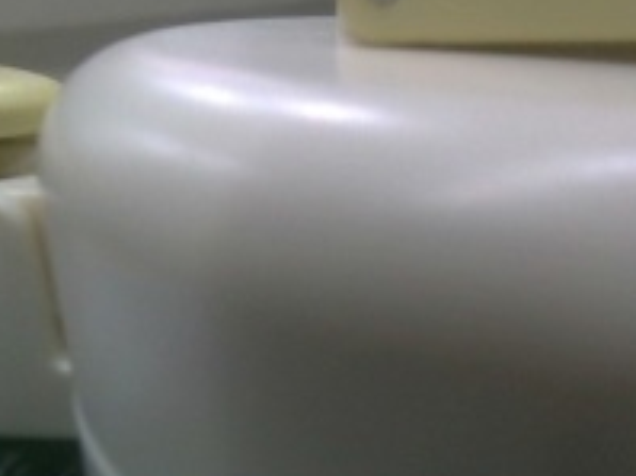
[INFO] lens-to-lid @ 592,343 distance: 41 millimeters
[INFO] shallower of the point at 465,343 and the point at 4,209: The point at 465,343
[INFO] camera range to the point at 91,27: 1362 millimeters
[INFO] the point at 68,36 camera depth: 1352 millimeters
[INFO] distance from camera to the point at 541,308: 42 millimeters
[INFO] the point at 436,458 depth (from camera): 46 millimeters
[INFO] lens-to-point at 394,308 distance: 45 millimeters
